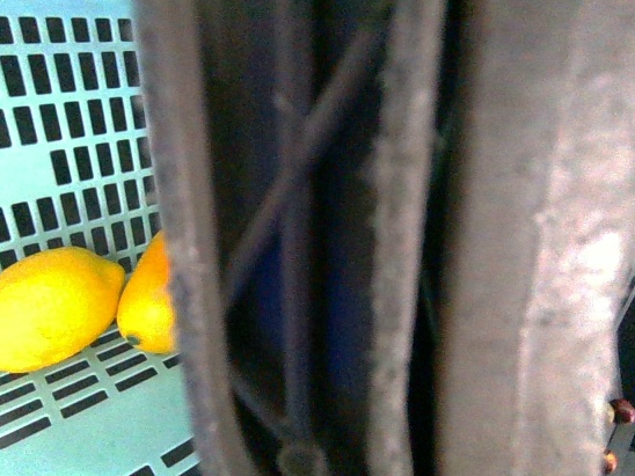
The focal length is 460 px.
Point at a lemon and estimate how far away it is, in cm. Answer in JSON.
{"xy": [52, 302], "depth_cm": 24.6}
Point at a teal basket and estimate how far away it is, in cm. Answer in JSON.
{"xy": [44, 166], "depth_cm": 27.1}
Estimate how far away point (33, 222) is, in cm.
27.2
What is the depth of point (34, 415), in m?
0.231
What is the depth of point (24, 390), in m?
0.245
